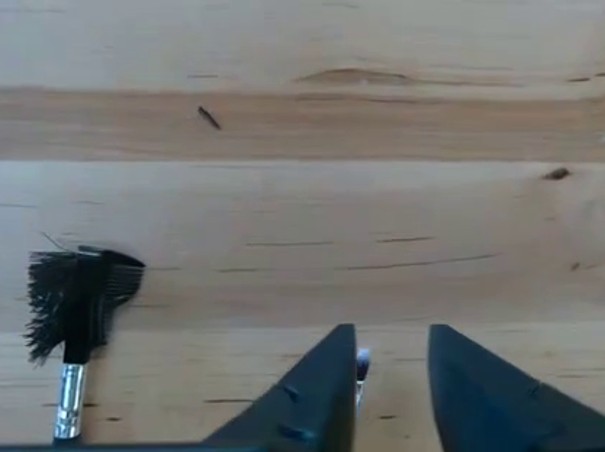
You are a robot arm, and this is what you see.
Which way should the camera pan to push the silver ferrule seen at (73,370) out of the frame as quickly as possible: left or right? right
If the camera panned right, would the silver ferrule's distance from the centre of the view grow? yes
